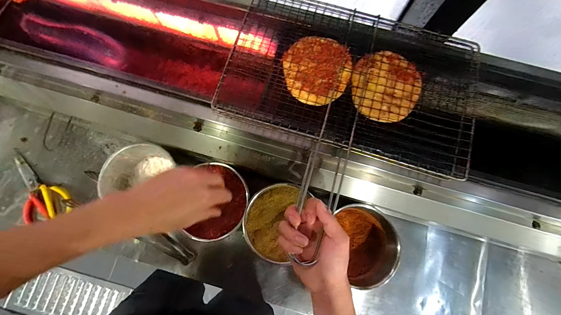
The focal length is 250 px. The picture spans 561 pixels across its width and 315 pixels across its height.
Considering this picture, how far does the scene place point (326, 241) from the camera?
32.9 centimetres

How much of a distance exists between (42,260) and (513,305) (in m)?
0.823

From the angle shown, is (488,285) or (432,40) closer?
(432,40)

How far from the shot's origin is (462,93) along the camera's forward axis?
488mm

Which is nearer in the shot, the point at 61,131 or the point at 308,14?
the point at 308,14

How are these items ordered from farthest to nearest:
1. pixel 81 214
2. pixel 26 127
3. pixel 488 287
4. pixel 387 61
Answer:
1. pixel 26 127
2. pixel 488 287
3. pixel 387 61
4. pixel 81 214

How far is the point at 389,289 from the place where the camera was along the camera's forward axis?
0.579 m

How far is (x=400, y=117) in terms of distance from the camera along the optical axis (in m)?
0.379

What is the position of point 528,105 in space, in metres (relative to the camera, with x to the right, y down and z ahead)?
(0.470, -0.100, 0.469)

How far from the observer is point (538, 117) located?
489 mm

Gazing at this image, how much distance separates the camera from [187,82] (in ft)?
2.002

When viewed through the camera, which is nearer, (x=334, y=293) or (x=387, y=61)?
(x=334, y=293)

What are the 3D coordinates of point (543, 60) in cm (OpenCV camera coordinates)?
(72.8, -27.0, 68.4)

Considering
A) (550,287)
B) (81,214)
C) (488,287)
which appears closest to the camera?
(81,214)

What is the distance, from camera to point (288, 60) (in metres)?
0.397

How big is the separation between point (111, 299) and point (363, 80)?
656mm

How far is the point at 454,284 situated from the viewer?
22.64 inches

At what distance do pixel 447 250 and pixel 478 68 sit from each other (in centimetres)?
42.6

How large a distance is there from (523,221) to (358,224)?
278 mm

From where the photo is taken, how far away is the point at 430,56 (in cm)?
44.3

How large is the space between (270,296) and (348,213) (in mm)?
259

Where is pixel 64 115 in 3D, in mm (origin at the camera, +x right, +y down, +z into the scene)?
(-515, -101, 589)
